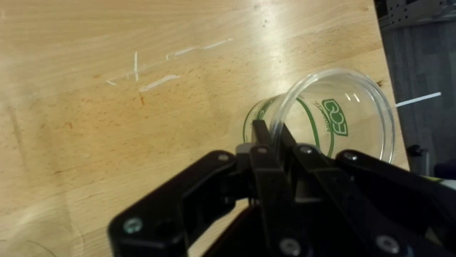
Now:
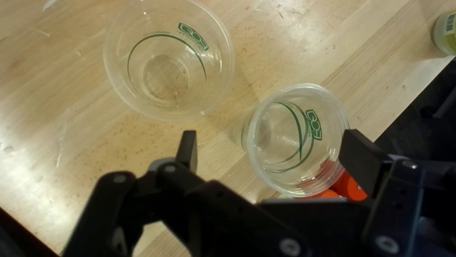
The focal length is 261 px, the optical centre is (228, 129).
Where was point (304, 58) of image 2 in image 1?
[156, 161]
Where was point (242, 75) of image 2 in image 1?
[51, 155]
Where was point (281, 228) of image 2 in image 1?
on the gripper
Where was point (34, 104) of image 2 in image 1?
out of view
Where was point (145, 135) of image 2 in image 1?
out of view
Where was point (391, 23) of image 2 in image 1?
hidden
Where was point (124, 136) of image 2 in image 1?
out of view
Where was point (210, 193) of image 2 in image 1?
on the gripper
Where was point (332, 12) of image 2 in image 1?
[214, 119]
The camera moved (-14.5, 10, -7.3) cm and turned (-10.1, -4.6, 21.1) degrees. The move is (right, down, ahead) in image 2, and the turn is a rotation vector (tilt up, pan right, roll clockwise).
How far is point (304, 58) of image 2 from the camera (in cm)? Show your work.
Match in image 1: (156, 161)
Lens distortion: small
With the camera's turn undone = (156, 161) rotated by (10.1, 4.6, -21.1) degrees = (186, 135)
Disparity in x = 186 - 304 = -118 px
Pixels from centre = 186 - 228 = -42 px
Depth = (focal length * move right - pixels from centre * move ahead) / disparity = (261 * (-14.5) - (-42) * (-7.3)) / (-118) = (-3784.5 - 306.6) / (-118) = -4091.1 / (-118) = 34.7 cm
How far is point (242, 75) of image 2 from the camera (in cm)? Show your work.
Match in image 1: (51, 155)
Lens distortion: small
With the camera's turn undone = (51, 155) rotated by (10.1, 4.6, -21.1) degrees = (94, 164)
Disparity in x = 94 - 242 = -148 px
Pixels from centre = 94 - 228 = -134 px
Depth = (focal length * move right - pixels from centre * move ahead) / disparity = (261 * (-14.5) - (-134) * (-7.3)) / (-148) = (-3784.5 - 978.2) / (-148) = -4762.7 / (-148) = 32.2 cm
